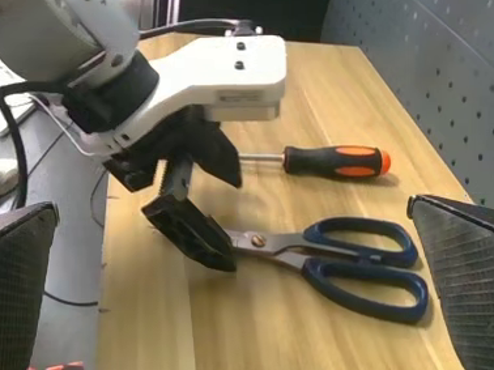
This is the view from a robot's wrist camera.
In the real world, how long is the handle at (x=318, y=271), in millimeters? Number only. 71
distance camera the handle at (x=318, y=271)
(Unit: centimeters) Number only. 30.9
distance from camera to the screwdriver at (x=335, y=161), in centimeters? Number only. 38.8
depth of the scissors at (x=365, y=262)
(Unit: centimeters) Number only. 32.2
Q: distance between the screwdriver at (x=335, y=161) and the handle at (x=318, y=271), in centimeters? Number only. 10.9
